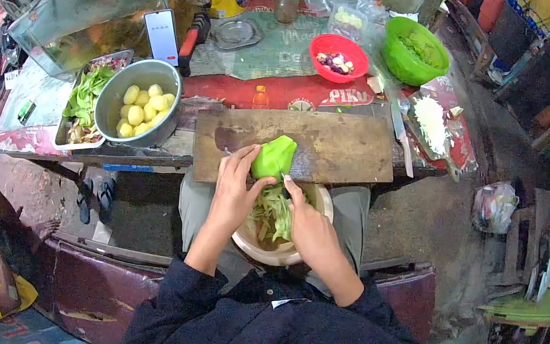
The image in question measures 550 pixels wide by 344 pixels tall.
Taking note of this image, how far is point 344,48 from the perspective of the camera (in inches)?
21.07

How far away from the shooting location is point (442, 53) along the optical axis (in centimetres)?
48.0

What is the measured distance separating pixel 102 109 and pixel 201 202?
304mm

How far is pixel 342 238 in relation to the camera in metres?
0.450

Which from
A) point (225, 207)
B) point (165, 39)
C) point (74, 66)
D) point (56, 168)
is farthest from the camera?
point (56, 168)

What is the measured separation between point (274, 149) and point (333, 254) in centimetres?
21.0

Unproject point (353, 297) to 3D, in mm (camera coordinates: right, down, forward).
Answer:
(129, 201, 312)

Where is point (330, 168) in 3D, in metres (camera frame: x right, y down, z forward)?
(0.111, -0.007, 0.446)

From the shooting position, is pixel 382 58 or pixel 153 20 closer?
pixel 153 20

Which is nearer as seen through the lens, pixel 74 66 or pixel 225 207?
pixel 225 207

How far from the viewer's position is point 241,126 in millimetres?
442

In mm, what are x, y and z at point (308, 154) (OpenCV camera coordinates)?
(67, -34, 448)

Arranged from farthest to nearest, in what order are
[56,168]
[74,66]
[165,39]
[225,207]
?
[56,168] → [74,66] → [165,39] → [225,207]

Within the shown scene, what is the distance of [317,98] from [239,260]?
42.5 centimetres

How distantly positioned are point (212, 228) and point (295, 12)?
2.109 ft

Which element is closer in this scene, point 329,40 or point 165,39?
point 165,39

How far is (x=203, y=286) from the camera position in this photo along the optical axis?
0.362 m

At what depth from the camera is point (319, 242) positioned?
334 millimetres

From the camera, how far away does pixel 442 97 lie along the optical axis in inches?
22.59

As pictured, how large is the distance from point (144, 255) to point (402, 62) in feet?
3.747

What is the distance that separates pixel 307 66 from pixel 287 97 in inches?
4.56

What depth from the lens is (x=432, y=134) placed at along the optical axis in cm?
49.8

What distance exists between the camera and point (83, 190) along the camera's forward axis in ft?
3.296
